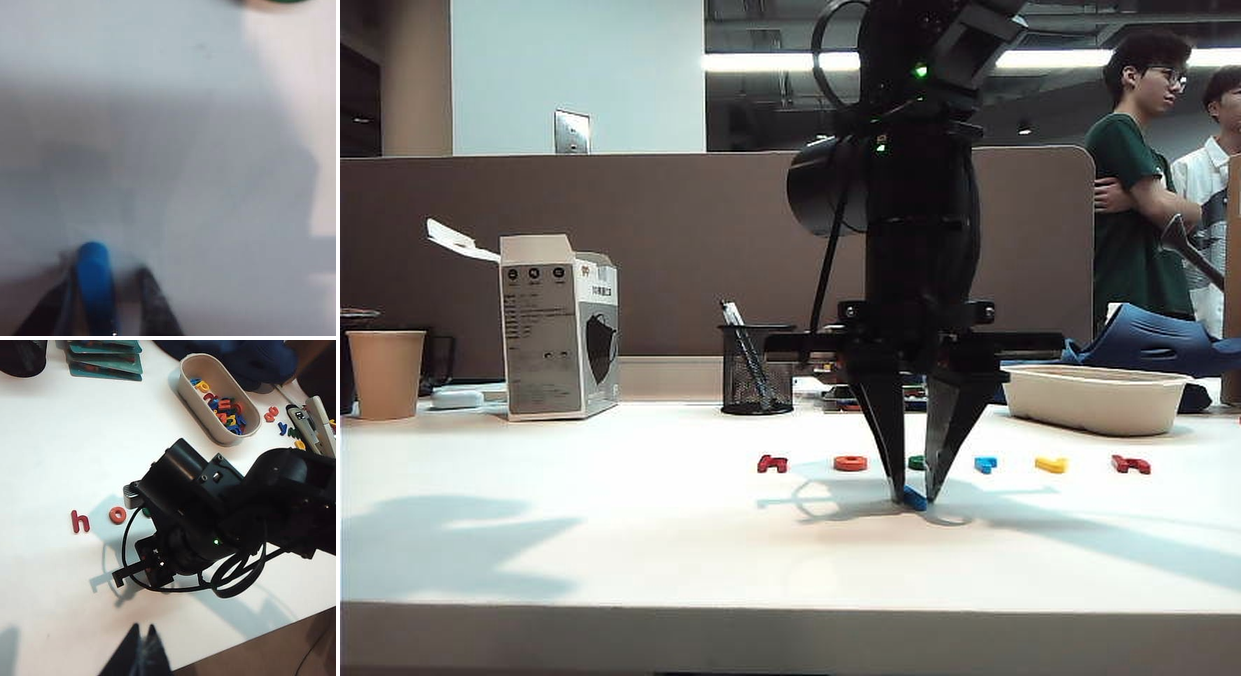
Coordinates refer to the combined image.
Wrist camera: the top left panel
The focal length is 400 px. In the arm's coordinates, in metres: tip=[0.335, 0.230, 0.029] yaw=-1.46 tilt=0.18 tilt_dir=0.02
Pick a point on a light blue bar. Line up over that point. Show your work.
Light blue bar: pixel (94, 274)
Spot straight below the gripper: (106, 278)
Gap right in the image ≈ -0.002 m
Gap up in the image ≈ 0.012 m
Image right, in the arm's axes = (cos(yaw), sin(yaw)) = (cos(-1.46), sin(-1.46)) = (0.111, -0.994)
Image up, in the arm's axes = (-sin(yaw), cos(yaw)) = (0.994, 0.111)
Move = gap right × image right + gap up × image up = -0.002 × (0.111, -0.994) + 0.012 × (0.994, 0.111) = (0.012, 0.003) m
Target = tip + move = (0.335, 0.230) + (0.012, 0.003) = (0.347, 0.233) m
Length of the move = √(0.012² + 0.003²) = 0.012 m
Lined up already (within 0.02 m)? 0.012 < 0.02, so yes
